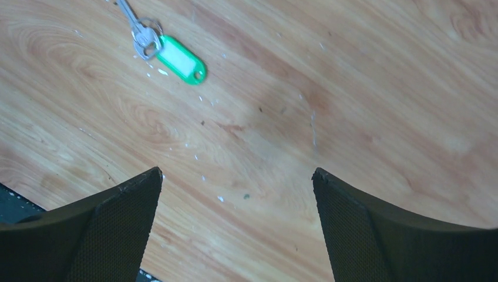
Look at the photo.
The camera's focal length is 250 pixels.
how far is the hand from the green tag at the finger tips
1. 114 mm
2. 194 mm
Answer:
1.
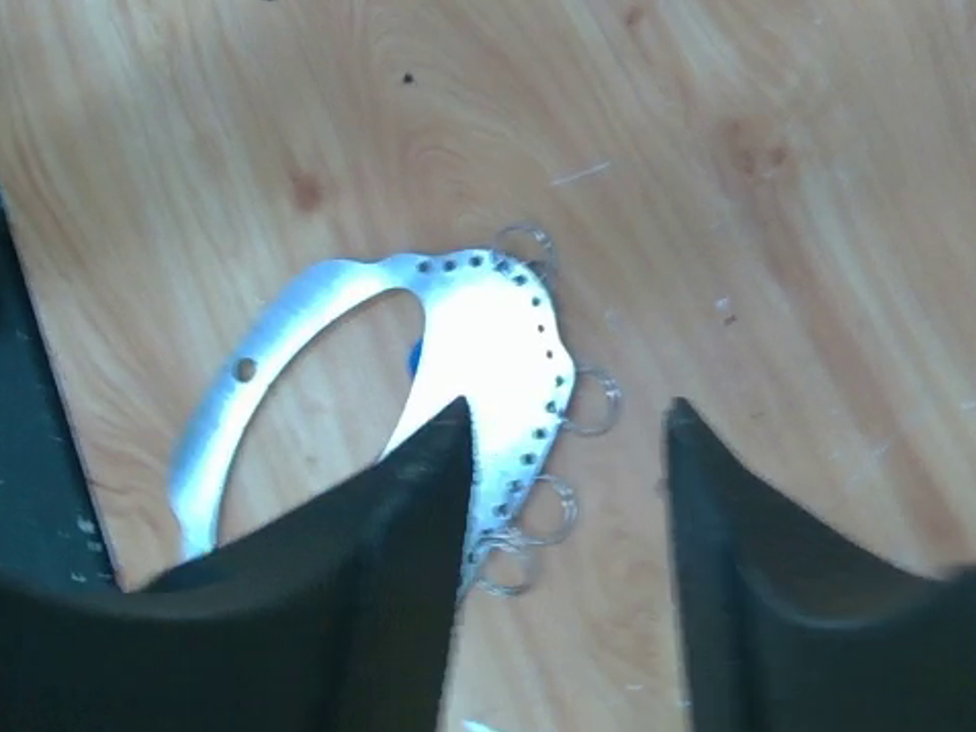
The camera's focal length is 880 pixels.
how far is the hand from the metal plate @ <494, 362> at the finger tips
1. 105 mm
2. 66 mm
3. 41 mm
4. 167 mm
Answer:
4.
